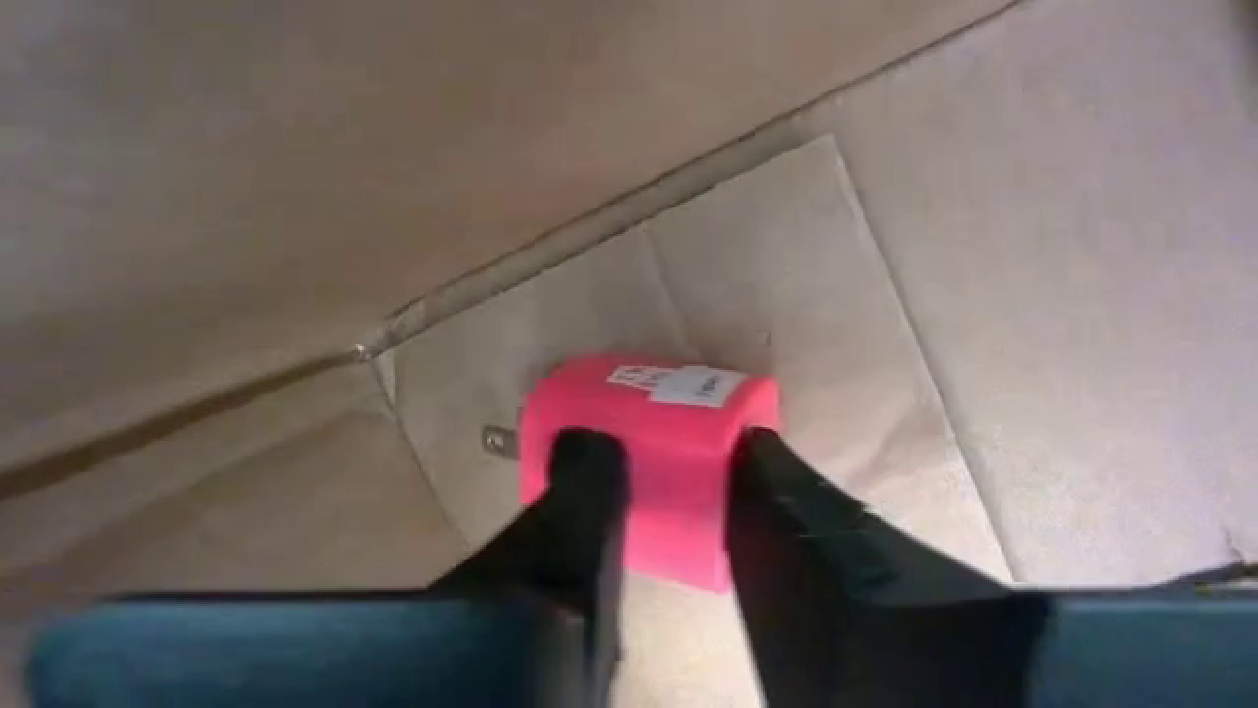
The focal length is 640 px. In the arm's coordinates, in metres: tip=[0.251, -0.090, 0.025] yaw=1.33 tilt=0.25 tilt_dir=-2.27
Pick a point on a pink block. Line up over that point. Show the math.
Pink block: at (665, 457)
Spot straight below the gripper: (684, 463)
Gap right in the image ≈ -0.003 m
Gap up in the image ≈ 0.002 m
Image right, in the arm's axes = (cos(yaw), sin(yaw)) = (cos(1.33), sin(1.33)) = (0.238, 0.971)
Image up, in the arm's axes = (-sin(yaw), cos(yaw)) = (-0.971, 0.238)
Move = gap right * image right + gap up * image up = -0.003 * (0.238, 0.971) + 0.002 * (-0.971, 0.238) = (-0.003, -0.002) m
Goal = tip + move = (0.251, -0.090) + (-0.003, -0.002) = (0.248, -0.092) m
Distance to move = sqrt((-0.003)^2 + (-0.002)^2) = 0.004 m
Already lined up (within 0.02 m)? 0.004 < 0.02, so yes
